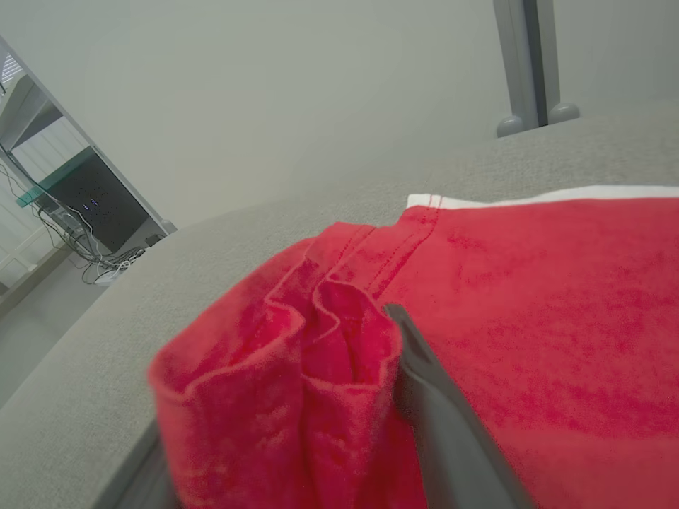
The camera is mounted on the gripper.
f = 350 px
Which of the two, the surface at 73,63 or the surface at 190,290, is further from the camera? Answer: surface at 73,63
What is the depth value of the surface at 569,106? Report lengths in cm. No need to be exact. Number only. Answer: 55
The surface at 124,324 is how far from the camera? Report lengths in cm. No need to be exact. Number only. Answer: 34
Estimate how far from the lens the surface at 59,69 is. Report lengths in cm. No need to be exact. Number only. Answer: 80
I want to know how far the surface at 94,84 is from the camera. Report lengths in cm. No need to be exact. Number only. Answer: 80
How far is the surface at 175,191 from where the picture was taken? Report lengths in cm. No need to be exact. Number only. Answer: 98
